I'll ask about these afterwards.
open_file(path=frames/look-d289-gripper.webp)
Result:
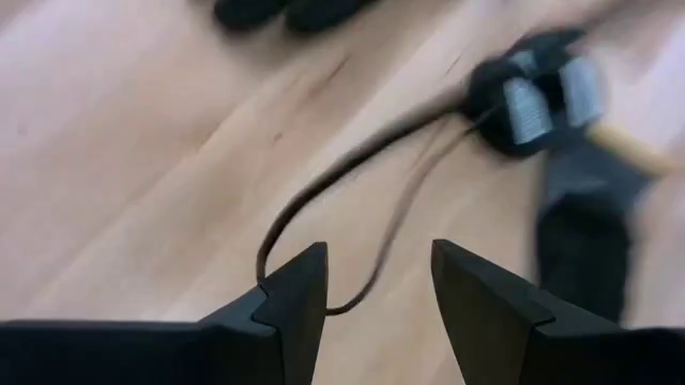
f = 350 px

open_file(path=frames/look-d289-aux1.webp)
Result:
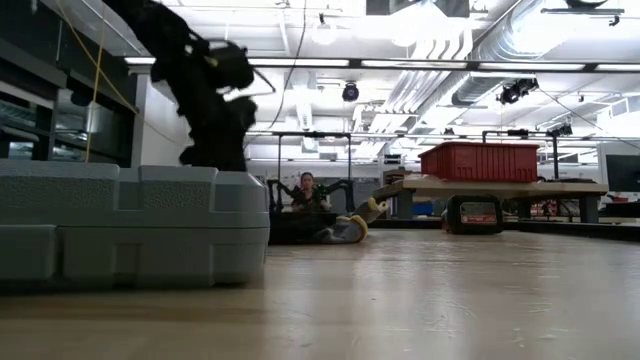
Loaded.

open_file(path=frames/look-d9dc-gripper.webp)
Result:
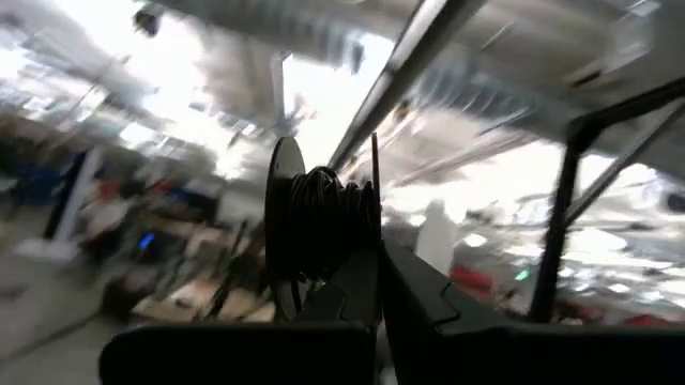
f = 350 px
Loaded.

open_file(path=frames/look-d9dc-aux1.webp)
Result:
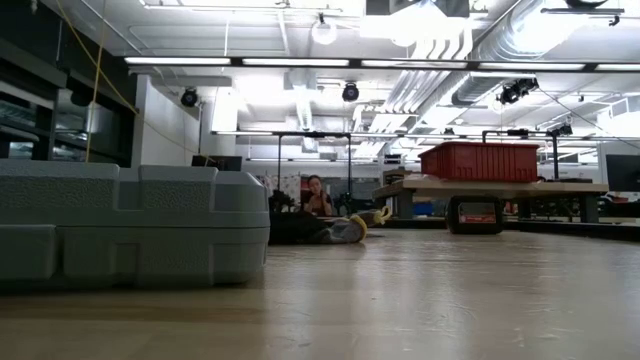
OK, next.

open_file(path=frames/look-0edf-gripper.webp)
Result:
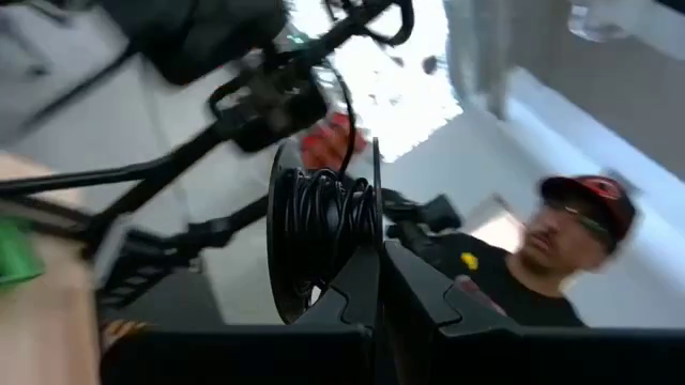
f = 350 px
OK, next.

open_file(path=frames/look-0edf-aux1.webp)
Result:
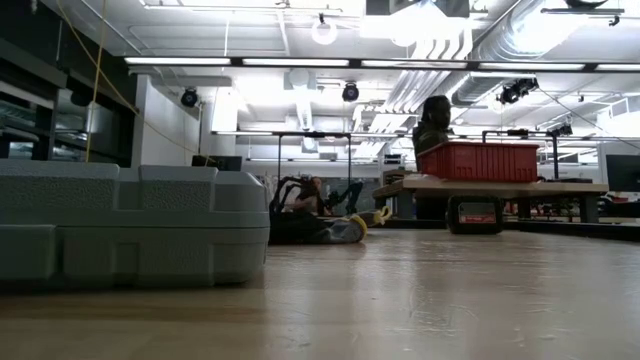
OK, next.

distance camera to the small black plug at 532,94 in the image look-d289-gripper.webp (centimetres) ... 19.8
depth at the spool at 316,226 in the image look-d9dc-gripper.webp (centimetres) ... 11.4
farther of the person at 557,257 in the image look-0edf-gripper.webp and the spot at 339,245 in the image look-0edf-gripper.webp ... person at 557,257 in the image look-0edf-gripper.webp
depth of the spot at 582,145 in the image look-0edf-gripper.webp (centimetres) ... 318.8
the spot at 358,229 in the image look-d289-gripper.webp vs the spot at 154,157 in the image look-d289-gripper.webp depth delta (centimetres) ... 2.7
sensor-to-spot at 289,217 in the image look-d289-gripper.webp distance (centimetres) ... 17.3
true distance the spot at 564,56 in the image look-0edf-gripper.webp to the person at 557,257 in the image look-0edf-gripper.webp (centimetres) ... 313.3
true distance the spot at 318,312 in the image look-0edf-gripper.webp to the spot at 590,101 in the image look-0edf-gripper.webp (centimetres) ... 386.0
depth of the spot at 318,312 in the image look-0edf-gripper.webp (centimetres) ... 6.2
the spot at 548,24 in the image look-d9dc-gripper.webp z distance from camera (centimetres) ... 216.0
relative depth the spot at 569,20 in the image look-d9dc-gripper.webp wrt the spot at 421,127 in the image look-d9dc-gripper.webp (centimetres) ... -172.9
